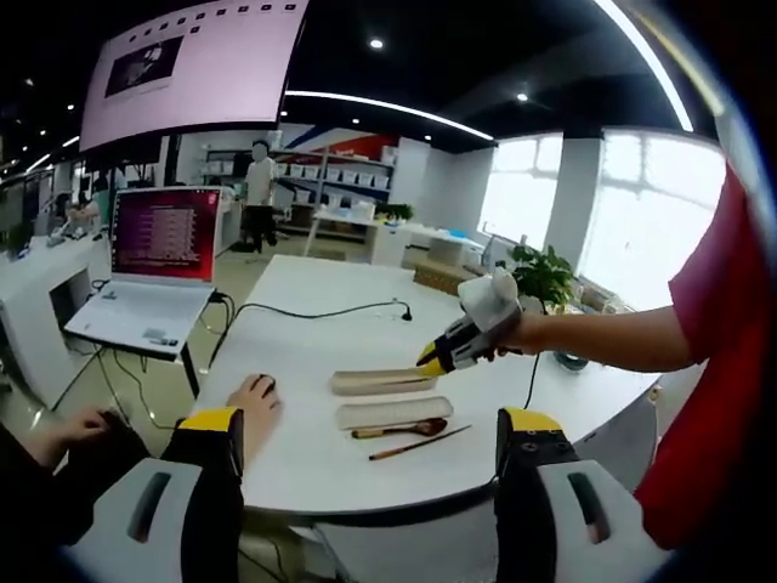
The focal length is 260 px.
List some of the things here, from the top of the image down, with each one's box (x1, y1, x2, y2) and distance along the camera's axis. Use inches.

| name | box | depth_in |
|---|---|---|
| white storage bin | [304, 165, 319, 180] | 208.2 |
| white storage bin | [358, 172, 374, 187] | 218.2 |
| green potted plant | [375, 203, 414, 221] | 147.9 |
| green potted plant | [511, 245, 574, 313] | 39.4 |
| wooden spoon | [351, 418, 447, 440] | 17.3 |

